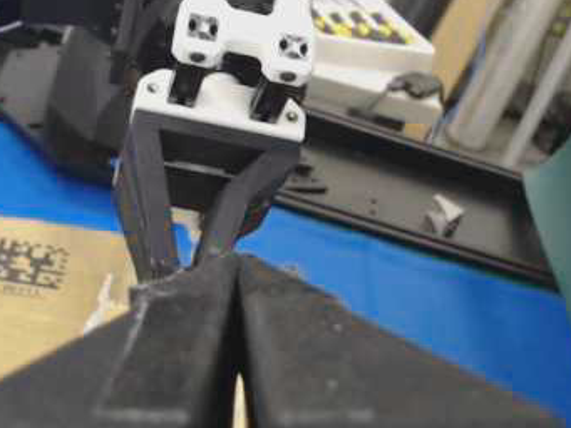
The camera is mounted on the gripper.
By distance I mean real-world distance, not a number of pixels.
Going straight from the spot at pixel 466,171 to the spot at pixel 548,291 covers 165 millimetres.
The image puts the spot at pixel 548,291 at a depth of 867 millimetres.
The spot at pixel 466,171 is at a depth of 991 millimetres.
The spot at pixel 402,231 is at a depth of 851 millimetres.
